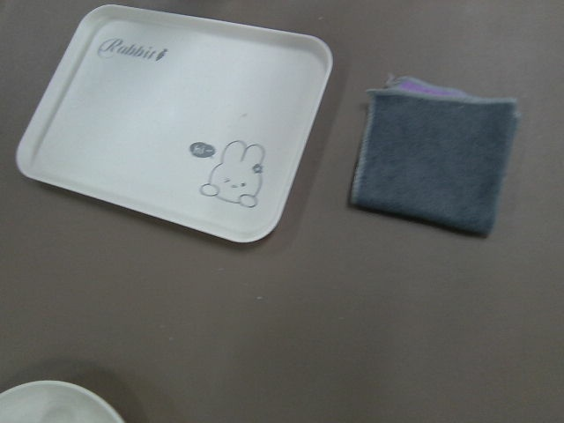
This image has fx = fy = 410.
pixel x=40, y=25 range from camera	49.7 centimetres
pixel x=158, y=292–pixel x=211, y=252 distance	6.3 centimetres
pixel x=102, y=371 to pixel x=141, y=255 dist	11.1 centimetres
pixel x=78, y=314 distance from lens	39.2 centimetres
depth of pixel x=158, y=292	38.7 centimetres
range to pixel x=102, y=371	37.5 centimetres
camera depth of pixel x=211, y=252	39.0 centimetres
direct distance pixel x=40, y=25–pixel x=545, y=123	57.6 centimetres
